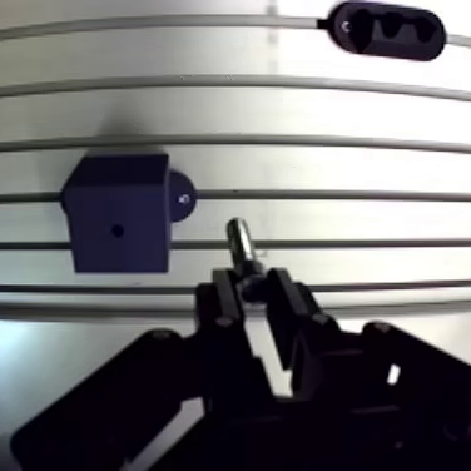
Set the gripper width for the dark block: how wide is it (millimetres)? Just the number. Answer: 76
